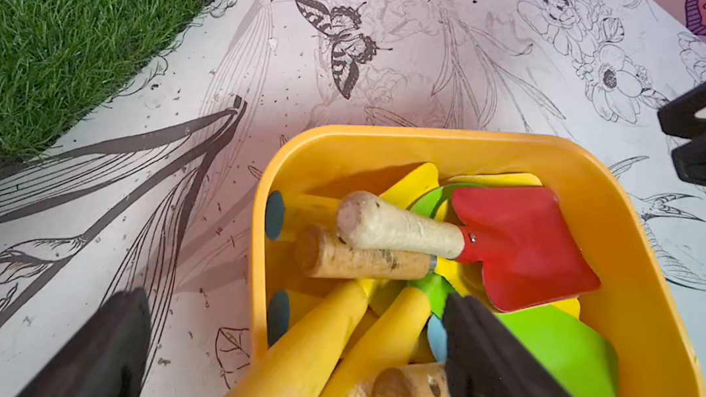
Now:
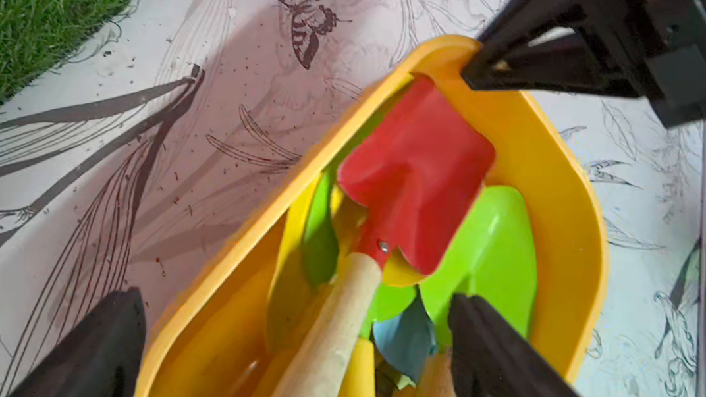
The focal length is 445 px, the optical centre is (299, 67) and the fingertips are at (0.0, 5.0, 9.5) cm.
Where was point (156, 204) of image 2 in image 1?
[200, 234]
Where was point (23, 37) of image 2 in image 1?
[79, 73]
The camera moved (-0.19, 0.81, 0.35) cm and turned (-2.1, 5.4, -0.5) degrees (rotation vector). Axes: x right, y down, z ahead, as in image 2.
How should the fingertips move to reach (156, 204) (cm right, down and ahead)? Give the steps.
Match in image 1: (200, 234)
Lens distortion: small, but non-square pixels can throw off triangulation
Estimated depth ≈ 24.5 cm
Right of the camera ≈ -7.9 cm
Down from the camera ≈ 7.1 cm
Offset = (right, down, depth) - fingertips = (-7.9, 7.1, 24.5) - (0.0, 5.0, 9.5) = (-7.9, 2.1, 15.0) cm
Would closing now pinch that exact spot? no
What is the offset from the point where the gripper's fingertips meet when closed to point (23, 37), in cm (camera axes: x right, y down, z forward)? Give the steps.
Match in image 1: (79, 73)
Lens distortion: small, but non-square pixels can throw off triangulation
Estimated depth ≈ 23.4 cm
Right of the camera = (x - centre x) * depth / focal length = (23 - 299) * 23.4 / 445 = -14.5 cm
Down from the camera = (y - centre y) * depth / focal length = (37 - 67) * 23.4 / 445 = -1.6 cm
Offset = (right, down, depth) - fingertips = (-14.5, -1.6, 23.4) - (0.0, 5.0, 9.5) = (-14.5, -6.6, 13.9) cm
Would closing now pinch that exact spot? no
